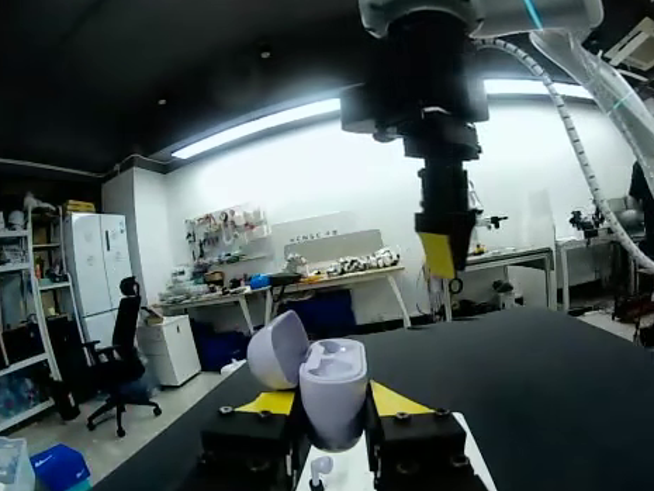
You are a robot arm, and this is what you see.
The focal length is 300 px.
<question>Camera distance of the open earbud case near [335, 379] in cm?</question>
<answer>It's 9 cm away.</answer>
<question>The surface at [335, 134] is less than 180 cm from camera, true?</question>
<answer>No.</answer>
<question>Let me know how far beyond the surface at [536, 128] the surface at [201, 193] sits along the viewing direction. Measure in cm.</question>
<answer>The surface at [201, 193] is farther by 93 cm.</answer>
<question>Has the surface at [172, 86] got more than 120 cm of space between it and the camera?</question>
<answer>Yes.</answer>
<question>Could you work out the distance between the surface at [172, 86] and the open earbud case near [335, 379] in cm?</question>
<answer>The distance is about 381 cm.</answer>
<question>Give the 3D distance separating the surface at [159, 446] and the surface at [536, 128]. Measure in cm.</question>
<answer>I'd say 393 cm.</answer>
